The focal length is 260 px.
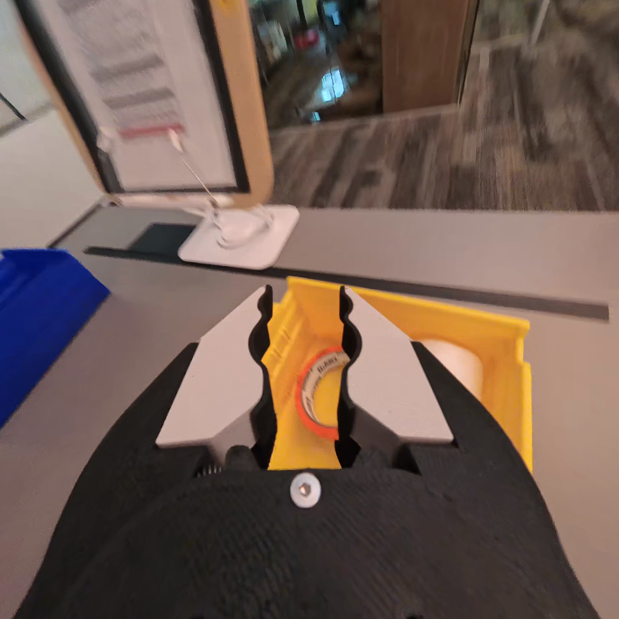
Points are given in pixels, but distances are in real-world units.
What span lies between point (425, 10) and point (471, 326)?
99.60 inches

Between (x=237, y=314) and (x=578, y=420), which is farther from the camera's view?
(x=578, y=420)

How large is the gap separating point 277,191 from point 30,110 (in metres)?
2.199

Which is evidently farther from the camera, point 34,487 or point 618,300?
point 34,487

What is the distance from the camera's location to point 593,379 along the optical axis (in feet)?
0.824

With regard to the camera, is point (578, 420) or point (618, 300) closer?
point (578, 420)

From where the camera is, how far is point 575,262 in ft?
1.058

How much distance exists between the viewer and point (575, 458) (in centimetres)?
22.3

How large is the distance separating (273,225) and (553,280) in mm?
434

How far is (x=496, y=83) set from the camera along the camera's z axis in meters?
2.124

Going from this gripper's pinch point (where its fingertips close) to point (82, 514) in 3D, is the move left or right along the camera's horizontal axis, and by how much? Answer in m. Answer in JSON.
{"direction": "left", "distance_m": 0.042}

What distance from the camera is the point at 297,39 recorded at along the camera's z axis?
427.3 cm

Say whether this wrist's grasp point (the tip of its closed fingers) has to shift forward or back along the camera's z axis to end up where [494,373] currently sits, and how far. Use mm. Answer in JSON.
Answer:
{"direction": "forward", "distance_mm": 68}

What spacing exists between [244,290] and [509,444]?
0.408m

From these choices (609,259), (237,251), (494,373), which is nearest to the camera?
(494,373)

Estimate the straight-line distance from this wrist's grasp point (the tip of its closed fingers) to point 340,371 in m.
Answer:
0.184

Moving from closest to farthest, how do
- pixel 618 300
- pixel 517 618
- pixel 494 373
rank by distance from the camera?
pixel 517 618 < pixel 494 373 < pixel 618 300

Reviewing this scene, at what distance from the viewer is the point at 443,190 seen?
1.534 meters

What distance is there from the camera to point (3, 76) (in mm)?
2009

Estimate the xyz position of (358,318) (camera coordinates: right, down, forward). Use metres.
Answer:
(0.020, 0.003, 0.106)

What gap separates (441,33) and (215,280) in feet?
8.050

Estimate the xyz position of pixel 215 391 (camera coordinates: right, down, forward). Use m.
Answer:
(-0.027, 0.024, 0.075)

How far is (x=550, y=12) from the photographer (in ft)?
8.893

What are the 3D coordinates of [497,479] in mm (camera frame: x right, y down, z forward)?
(40, 36, 55)

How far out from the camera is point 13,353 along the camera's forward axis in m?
0.389

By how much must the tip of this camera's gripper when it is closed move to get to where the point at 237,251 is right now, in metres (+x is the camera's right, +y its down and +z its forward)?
(-0.134, -0.095, 0.337)

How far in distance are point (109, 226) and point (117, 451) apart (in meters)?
0.825
